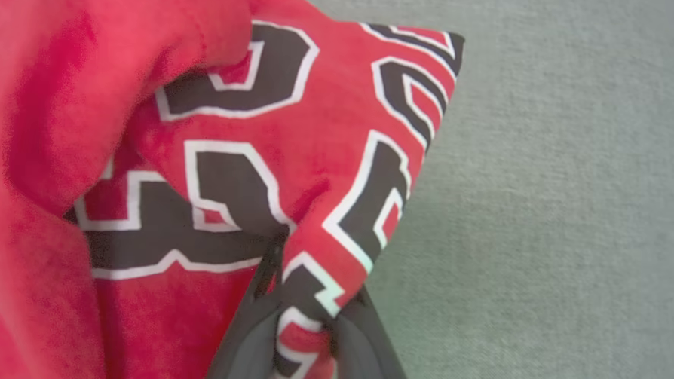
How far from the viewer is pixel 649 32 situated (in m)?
0.204

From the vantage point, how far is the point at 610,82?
194 mm

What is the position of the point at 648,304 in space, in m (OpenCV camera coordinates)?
(0.139, 0.051, 0.174)

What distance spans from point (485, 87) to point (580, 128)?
5.0 centimetres

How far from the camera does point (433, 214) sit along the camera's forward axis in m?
0.163

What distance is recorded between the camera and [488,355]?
156mm

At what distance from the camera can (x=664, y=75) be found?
201mm

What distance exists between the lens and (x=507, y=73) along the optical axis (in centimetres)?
18.3

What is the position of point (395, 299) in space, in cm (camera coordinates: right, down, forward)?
(2.3, 4.5, 15.3)

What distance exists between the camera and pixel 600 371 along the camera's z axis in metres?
0.164

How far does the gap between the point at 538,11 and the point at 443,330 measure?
164mm

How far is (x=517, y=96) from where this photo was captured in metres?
0.181

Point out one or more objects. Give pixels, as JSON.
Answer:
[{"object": "garment", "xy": [242, 139]}]

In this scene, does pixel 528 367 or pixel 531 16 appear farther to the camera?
pixel 531 16

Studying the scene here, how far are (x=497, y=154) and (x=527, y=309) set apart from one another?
2.64 inches

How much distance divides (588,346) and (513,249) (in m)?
0.051

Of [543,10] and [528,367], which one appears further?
[543,10]
